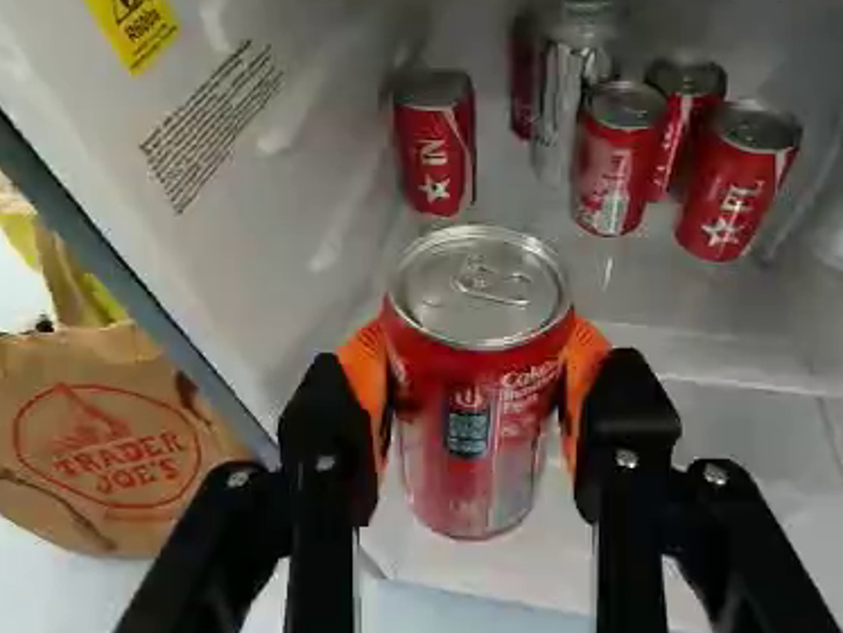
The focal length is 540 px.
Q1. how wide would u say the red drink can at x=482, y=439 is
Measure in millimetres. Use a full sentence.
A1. For the red drink can at x=482, y=439, the width is 50 mm.

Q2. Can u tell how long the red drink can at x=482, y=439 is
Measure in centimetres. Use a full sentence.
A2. In the real world, the longest dimension of the red drink can at x=482, y=439 is about 11.1 cm.

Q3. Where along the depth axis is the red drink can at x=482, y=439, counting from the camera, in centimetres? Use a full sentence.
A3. The red drink can at x=482, y=439 lies at roughly 16.8 cm from the camera.

